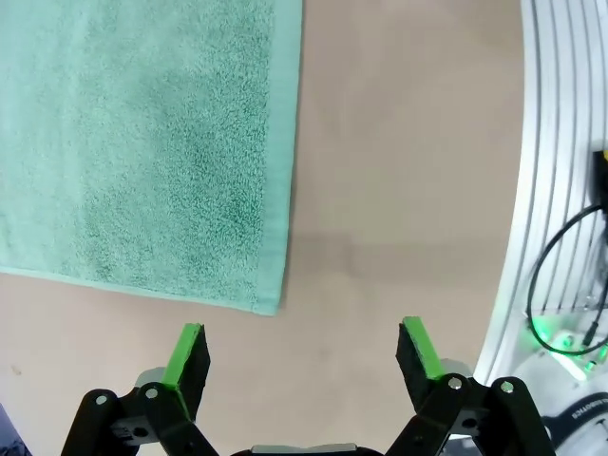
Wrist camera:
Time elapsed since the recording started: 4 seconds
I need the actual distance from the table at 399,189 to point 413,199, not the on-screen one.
1 cm.
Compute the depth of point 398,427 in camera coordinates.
27 cm.
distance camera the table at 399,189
21 cm.
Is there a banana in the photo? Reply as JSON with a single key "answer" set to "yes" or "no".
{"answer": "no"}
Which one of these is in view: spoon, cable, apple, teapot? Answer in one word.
Cable
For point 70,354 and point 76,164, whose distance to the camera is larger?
Point 70,354.
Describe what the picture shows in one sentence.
A green towel lies on a beige surface above two black gripper fingers with bright green pads, with a ridged silvery-white object and a black cable at the right.
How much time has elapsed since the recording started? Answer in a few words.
4 seconds
